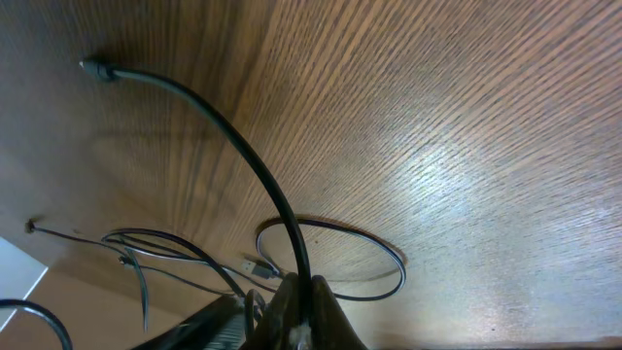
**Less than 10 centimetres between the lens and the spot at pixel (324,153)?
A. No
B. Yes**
A

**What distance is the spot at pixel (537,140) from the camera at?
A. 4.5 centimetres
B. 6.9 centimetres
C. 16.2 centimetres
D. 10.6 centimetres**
D

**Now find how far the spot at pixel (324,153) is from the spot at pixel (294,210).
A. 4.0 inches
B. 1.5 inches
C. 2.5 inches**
C

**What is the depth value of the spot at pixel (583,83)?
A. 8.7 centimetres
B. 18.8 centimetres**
A

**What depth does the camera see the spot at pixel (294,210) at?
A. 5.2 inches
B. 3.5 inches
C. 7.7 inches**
C

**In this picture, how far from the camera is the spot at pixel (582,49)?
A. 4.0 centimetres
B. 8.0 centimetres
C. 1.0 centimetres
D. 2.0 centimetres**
B

